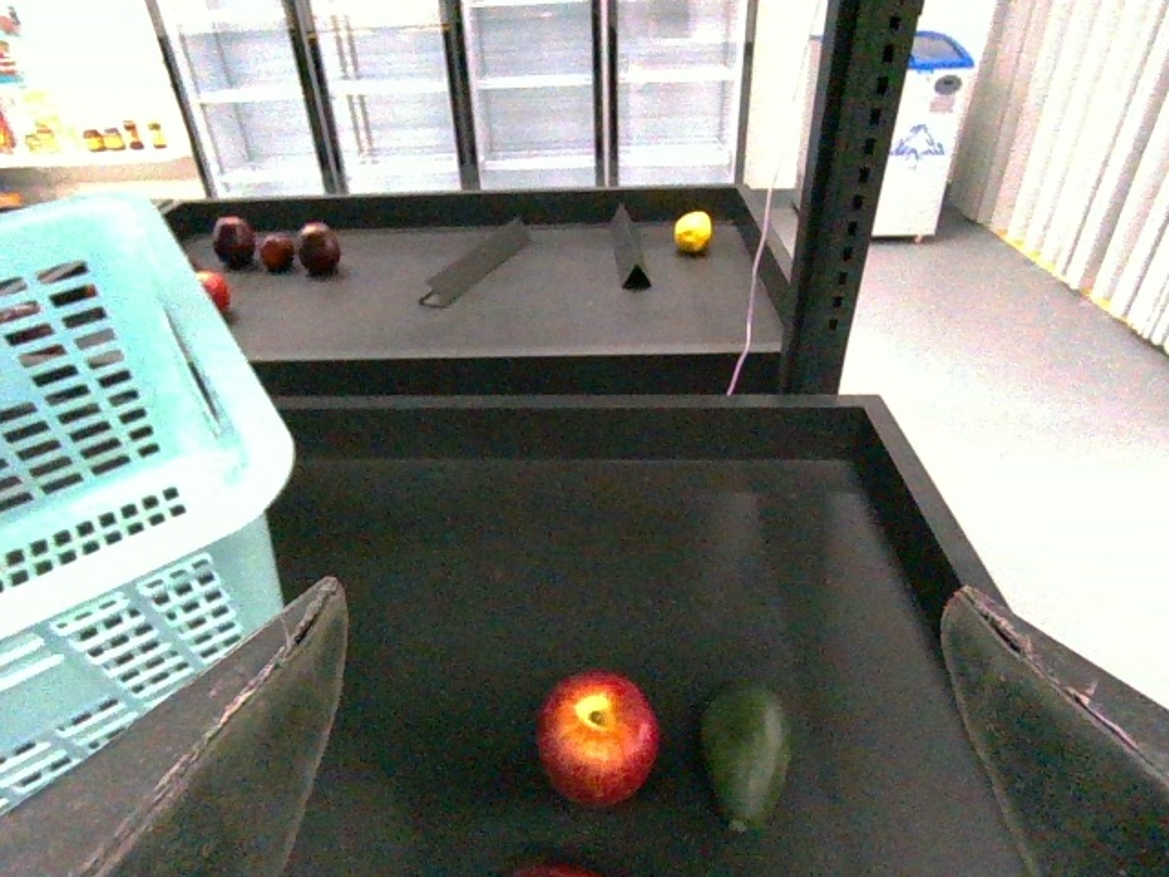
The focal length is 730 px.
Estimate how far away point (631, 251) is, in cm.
123.0
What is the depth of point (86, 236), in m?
0.386
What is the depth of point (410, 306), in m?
1.150
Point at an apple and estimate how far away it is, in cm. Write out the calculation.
Pixel: (598, 737)
Edge pixels: (599, 671), (599, 804)
Size in the image = 804 − 671 = 133 px
True size ≈ 8.2 cm
Depth = focal length × true size / size in the image = 730 × 8.2 / 133 = 45.0 cm
